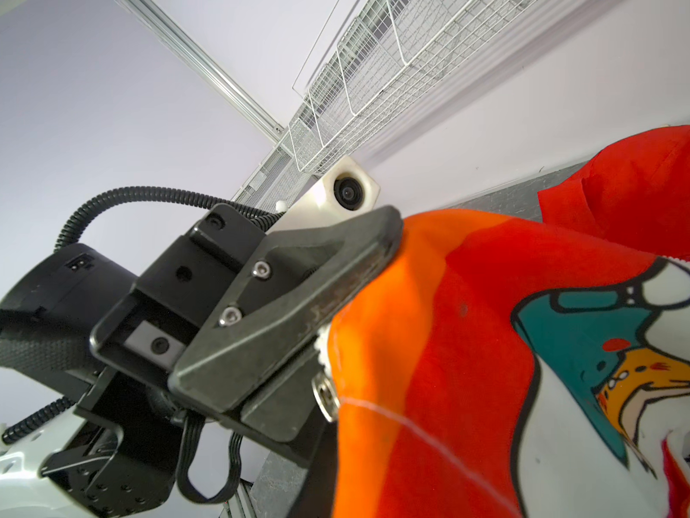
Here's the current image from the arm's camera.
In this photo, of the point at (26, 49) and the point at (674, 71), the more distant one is the point at (26, 49).
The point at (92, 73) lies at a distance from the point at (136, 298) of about eighty-three centimetres.
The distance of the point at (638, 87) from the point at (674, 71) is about three centimetres.
